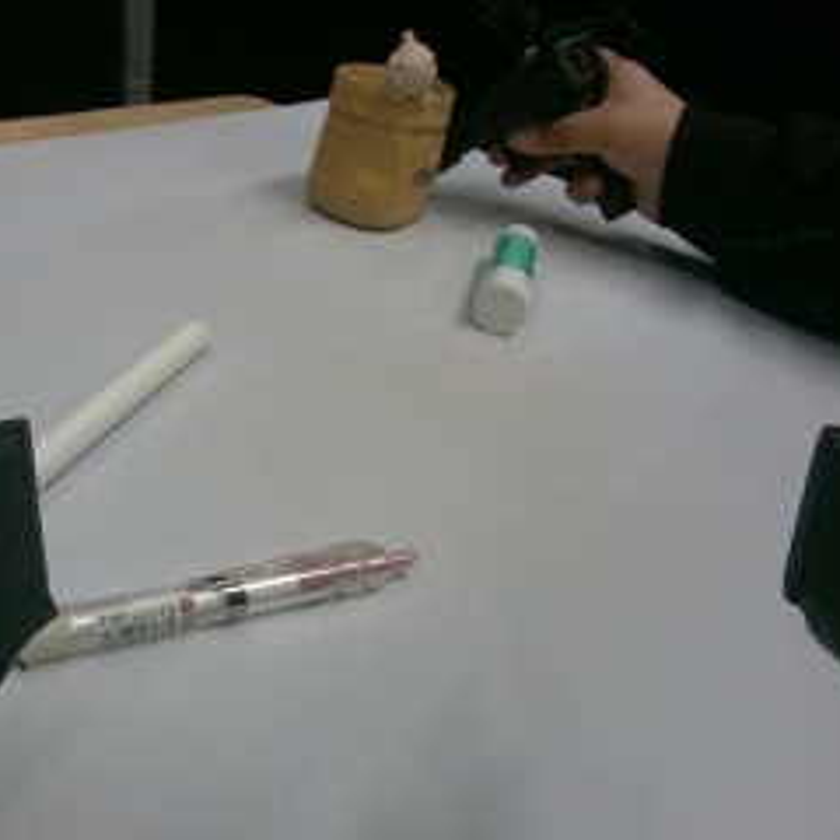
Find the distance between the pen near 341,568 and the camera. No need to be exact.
Roughly 21 centimetres.
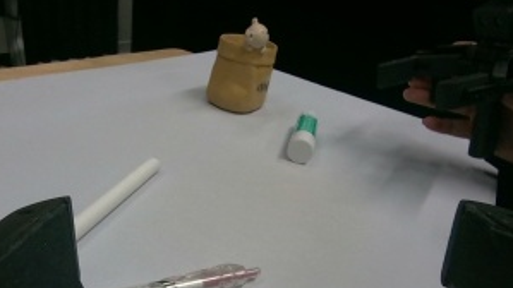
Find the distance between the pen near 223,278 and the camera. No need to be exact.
Roughly 22 centimetres.
